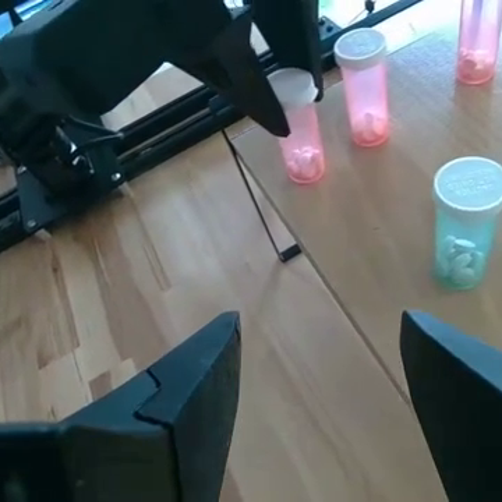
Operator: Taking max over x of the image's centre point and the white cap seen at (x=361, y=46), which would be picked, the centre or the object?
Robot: The object
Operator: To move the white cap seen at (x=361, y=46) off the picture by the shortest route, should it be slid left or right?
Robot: Right
